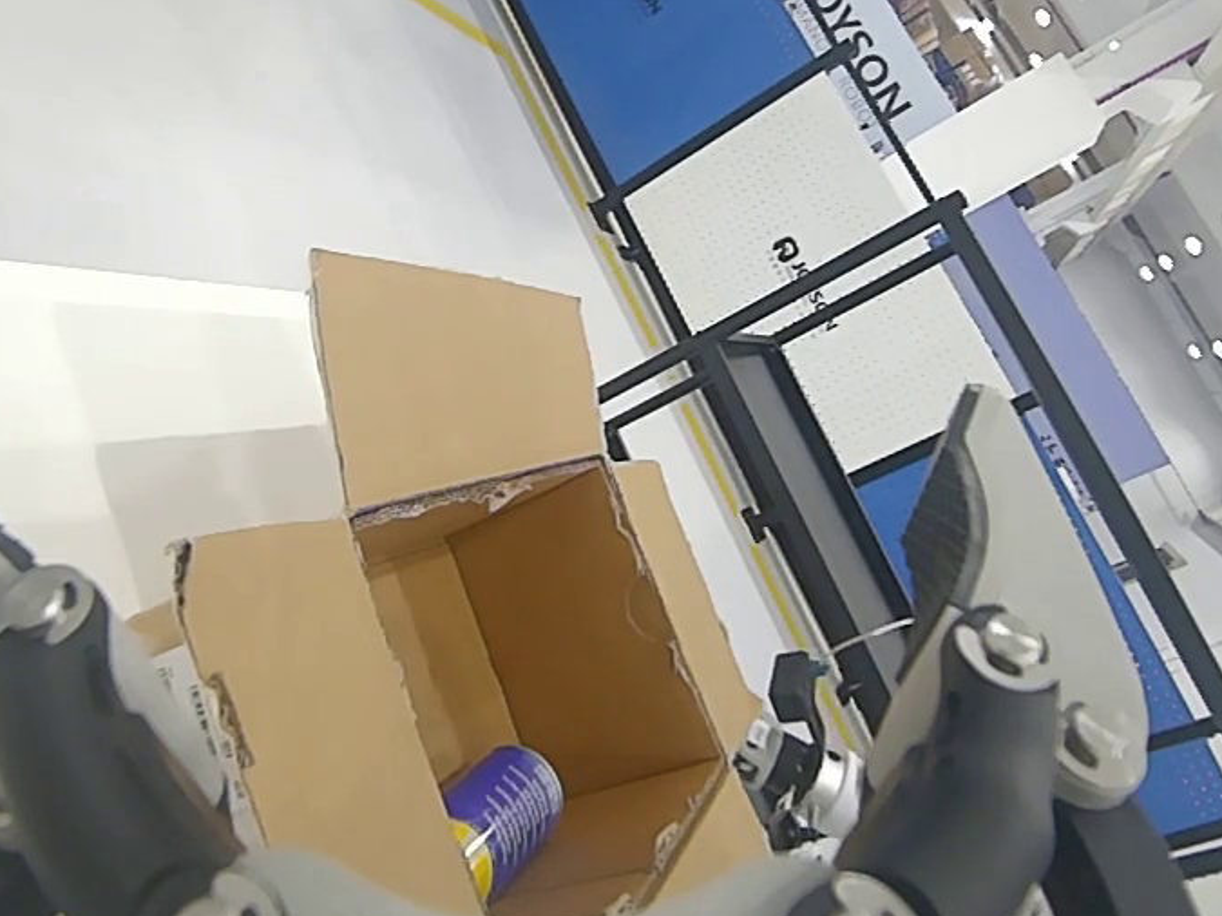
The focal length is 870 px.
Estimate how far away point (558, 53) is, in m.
3.701
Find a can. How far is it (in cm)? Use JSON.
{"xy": [504, 806], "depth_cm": 51.5}
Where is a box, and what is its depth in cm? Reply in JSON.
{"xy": [504, 582], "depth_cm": 67.4}
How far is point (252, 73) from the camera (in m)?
2.015
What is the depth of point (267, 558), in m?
0.306
